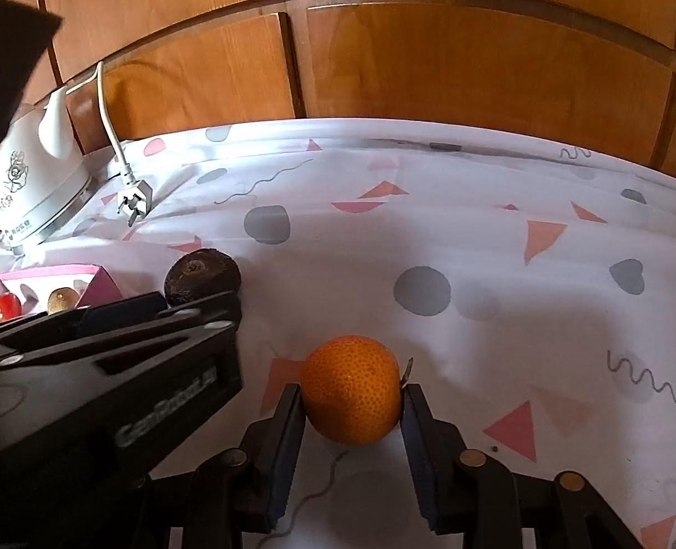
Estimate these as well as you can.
### Estimate the distance between the camera and the spot at (322, 264). (Unit: centimeters)
About 19.5 cm.

### How far into the scene is the spot at (361, 279), counting from the camera? (Unit: centimeters)
About 18.6 cm.

### Which object has the greater depth, the spot at (430, 326) or the spot at (230, 222)?
The spot at (230, 222).

### what depth is the spot at (544, 39) at
(Unit: centimeters)
About 20.8 cm.

### How much distance separates the camera from the spot at (482, 239)? (Unit: centimeters)
About 18.1 cm.

